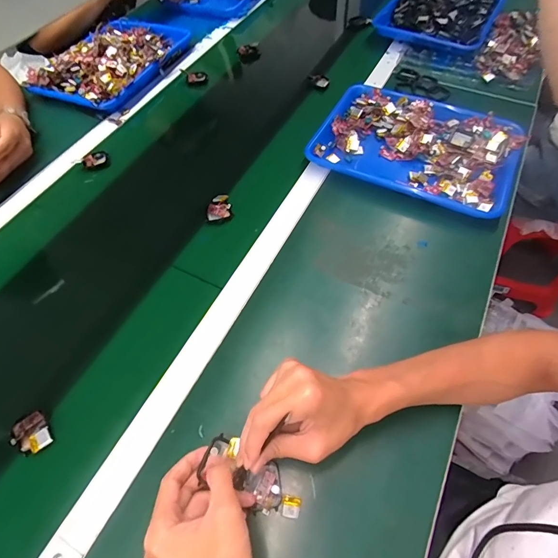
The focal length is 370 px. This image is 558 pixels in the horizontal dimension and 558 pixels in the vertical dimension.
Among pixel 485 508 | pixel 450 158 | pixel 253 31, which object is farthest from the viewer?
pixel 253 31

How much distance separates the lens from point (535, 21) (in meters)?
0.792

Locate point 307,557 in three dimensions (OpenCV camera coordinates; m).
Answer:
(0.028, 0.269, 0.361)

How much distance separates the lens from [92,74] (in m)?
0.791

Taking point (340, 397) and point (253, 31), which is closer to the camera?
point (340, 397)

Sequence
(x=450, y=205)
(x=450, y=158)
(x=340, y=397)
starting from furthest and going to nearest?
(x=450, y=158) > (x=450, y=205) > (x=340, y=397)

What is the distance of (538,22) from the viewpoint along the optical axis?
79.5 cm

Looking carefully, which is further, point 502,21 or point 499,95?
point 502,21

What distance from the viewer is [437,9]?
823mm

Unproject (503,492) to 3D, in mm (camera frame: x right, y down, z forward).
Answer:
(293, 279, 479)

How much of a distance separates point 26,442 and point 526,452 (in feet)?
3.260

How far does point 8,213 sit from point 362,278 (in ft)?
1.929

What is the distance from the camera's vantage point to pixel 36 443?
1.383 feet

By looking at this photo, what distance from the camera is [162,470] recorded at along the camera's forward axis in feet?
1.367

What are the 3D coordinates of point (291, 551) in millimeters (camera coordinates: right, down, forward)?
(13, 265, 363)

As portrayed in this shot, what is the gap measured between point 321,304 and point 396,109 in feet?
1.374

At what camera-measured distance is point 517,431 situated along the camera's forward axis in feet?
2.800

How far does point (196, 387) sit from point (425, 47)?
85.2 cm

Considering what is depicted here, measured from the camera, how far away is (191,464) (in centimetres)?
35.7

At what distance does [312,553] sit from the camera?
0.362 m

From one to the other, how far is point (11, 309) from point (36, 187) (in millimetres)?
352

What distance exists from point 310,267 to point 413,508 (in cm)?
30.1

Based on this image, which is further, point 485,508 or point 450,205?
point 450,205
